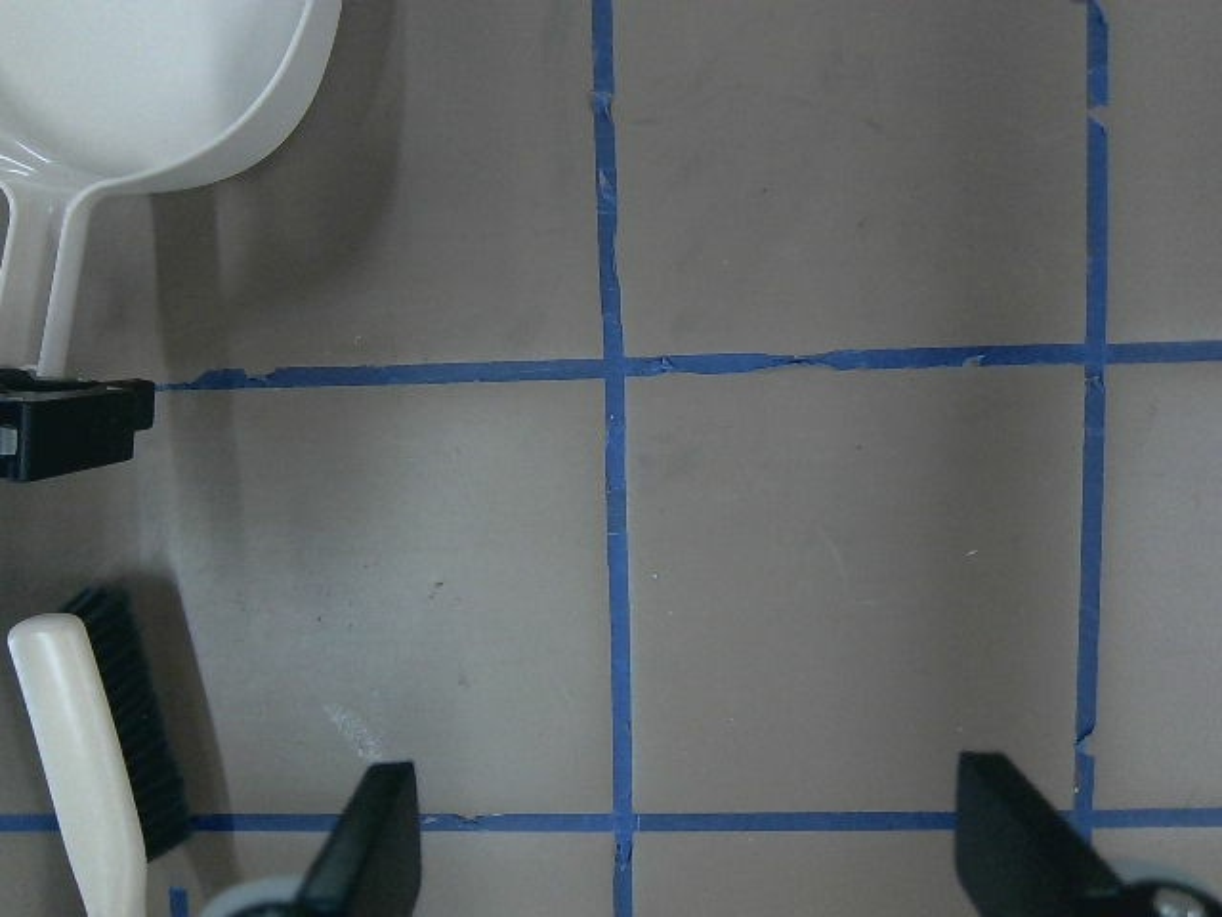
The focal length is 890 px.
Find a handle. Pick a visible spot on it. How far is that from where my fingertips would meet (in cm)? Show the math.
Where the fingertips would meet: at (680, 778), depth ≈ 16.0 cm
Handle: at (48, 644), depth ≈ 41.7 cm
Forward = object depth − fingertip depth = 41.7 − 16.0 = 25.7 cm
Right of the fingertips ≈ -27.9 cm
Down from the fingertips ≈ 3.0 cm
Distance = √(forward² + right² + down²) = √(25.7² + (-27.9)² + 3.0²) = 38.1 cm
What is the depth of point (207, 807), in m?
0.481
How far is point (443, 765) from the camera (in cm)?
47.2
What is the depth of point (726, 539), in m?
0.453
